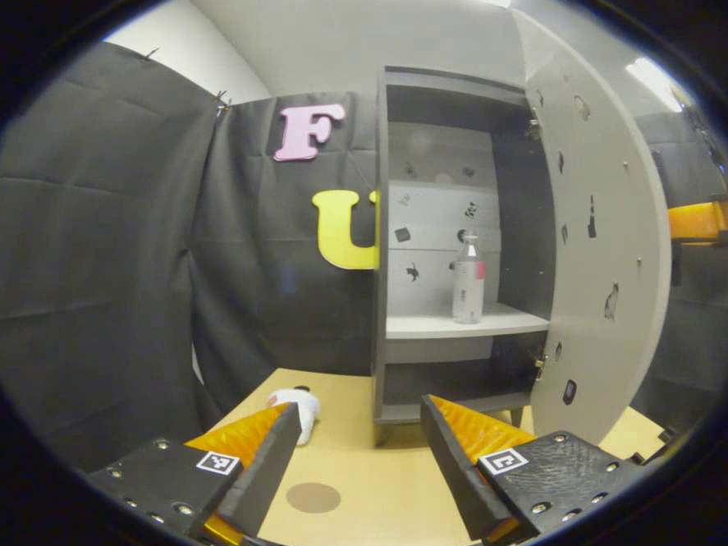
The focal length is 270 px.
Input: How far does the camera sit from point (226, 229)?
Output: It's 107.0 cm away.
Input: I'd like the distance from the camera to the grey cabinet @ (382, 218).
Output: The camera is 48.9 cm from the grey cabinet @ (382, 218).
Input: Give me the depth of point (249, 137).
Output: 108.0 cm or so.
